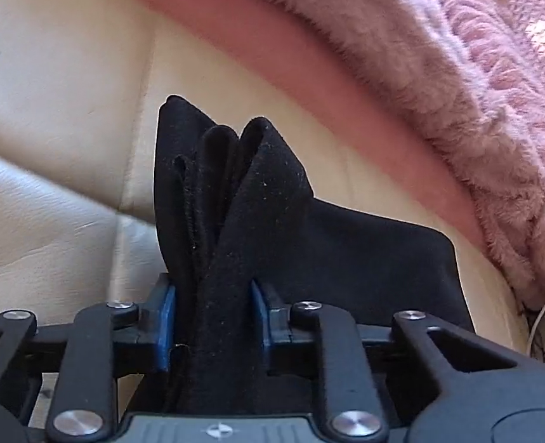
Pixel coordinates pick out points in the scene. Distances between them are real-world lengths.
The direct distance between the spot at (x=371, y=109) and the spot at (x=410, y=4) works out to 107 millimeters.
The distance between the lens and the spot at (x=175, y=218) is 154 millimeters.
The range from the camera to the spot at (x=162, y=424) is 64 millimeters.
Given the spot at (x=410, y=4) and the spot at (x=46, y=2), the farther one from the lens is the spot at (x=410, y=4).
